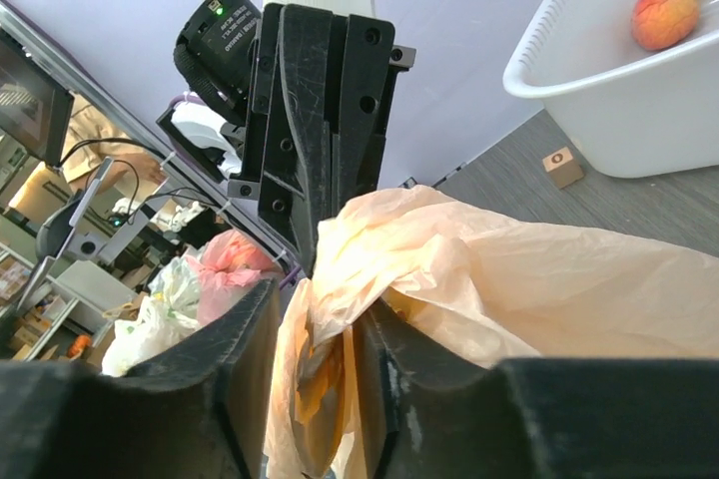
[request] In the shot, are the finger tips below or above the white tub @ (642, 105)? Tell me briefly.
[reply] The finger tips appear below the white tub @ (642, 105) in the shot.
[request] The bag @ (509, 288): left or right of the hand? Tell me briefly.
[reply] I'm going with right.
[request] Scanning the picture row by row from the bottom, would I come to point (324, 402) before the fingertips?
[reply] Yes.
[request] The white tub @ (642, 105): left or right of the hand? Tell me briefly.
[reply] I'm going with right.
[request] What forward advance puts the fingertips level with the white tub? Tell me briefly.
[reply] The white tub is 22.4 centimeters ahead.
